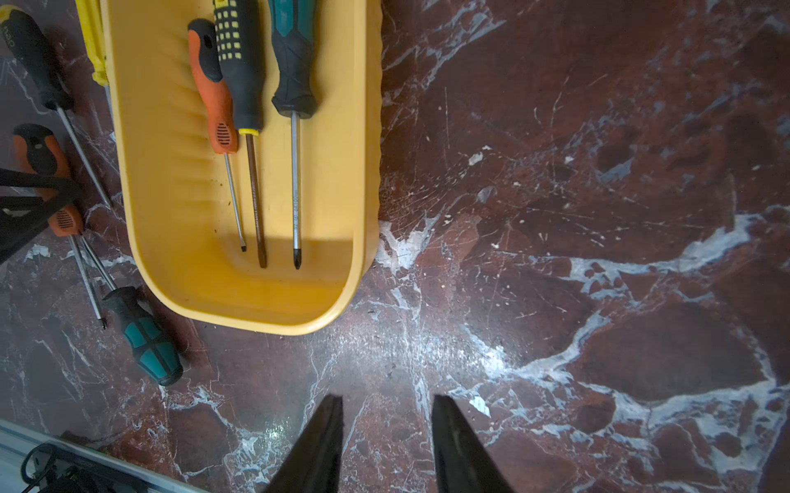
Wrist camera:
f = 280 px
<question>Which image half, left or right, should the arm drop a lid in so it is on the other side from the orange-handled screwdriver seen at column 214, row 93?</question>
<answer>Right.</answer>
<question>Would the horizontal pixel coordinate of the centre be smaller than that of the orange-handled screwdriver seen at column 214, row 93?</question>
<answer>No.</answer>
